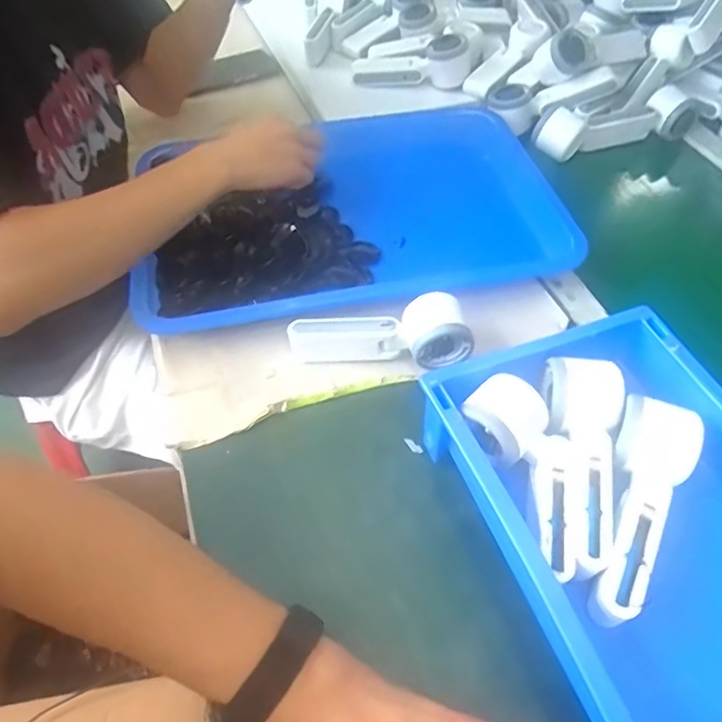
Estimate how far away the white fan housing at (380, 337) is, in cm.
55.1
